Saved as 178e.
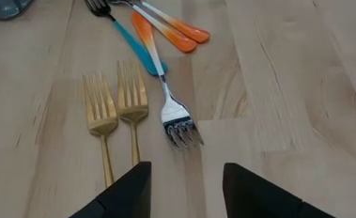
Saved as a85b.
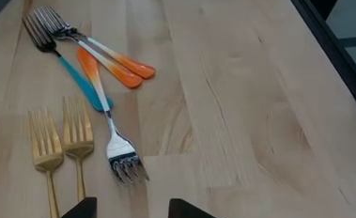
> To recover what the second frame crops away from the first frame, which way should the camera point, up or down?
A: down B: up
A
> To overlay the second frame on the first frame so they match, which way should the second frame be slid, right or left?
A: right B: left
A
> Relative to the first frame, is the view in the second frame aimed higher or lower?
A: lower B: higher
B
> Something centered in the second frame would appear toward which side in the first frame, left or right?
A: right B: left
A
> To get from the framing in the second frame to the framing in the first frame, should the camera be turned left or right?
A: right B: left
B
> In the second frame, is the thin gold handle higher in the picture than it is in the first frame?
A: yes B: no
B
